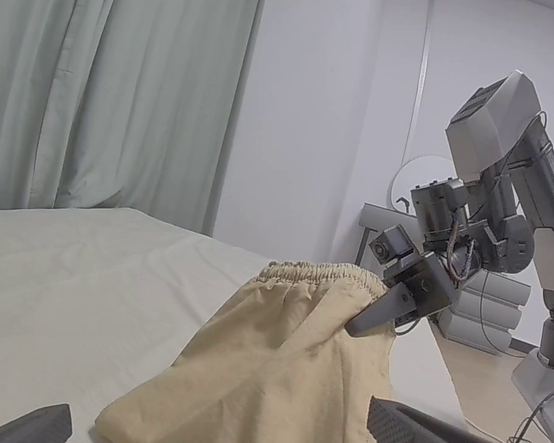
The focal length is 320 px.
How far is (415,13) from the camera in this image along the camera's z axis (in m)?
2.567

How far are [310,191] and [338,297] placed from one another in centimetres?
194.3

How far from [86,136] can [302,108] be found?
143.2cm

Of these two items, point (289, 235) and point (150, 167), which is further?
point (289, 235)

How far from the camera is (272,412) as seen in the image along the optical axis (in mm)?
202

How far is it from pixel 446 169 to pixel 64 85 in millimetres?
2724

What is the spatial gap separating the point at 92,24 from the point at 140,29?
0.973 ft

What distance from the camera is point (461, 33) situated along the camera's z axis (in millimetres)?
2502

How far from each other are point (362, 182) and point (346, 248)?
0.568 meters

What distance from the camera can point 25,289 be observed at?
44.2cm

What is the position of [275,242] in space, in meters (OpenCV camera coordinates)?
(-0.007, 0.146, 2.240)

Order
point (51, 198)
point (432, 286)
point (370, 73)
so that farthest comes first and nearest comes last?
1. point (370, 73)
2. point (51, 198)
3. point (432, 286)

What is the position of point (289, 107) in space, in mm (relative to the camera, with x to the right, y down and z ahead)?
(99, -782, 2172)

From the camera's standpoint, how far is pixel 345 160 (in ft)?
7.604

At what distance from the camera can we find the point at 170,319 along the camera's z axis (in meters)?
0.523

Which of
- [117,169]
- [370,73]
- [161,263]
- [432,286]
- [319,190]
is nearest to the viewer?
[432,286]

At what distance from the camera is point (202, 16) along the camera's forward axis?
1632 mm

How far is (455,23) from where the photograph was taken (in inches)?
98.64

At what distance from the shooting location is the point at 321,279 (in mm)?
290

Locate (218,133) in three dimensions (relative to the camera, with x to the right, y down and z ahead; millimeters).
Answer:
(-380, -599, 2105)

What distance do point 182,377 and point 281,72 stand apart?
2242mm

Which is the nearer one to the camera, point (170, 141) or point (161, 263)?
point (161, 263)

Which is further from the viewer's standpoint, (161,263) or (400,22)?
(400,22)
